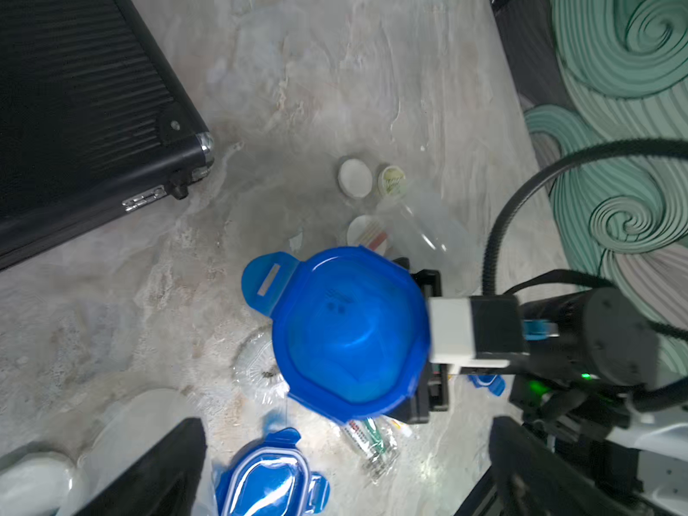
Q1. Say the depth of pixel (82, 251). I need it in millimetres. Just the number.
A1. 235

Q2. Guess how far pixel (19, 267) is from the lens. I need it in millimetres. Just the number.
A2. 216

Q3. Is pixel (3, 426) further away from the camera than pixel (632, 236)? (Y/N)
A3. N

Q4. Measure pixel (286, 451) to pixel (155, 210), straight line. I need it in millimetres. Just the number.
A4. 248

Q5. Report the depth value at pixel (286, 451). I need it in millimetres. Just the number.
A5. 283

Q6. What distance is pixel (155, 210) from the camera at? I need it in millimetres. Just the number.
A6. 263

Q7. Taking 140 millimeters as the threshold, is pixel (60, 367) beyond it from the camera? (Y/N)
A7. Y

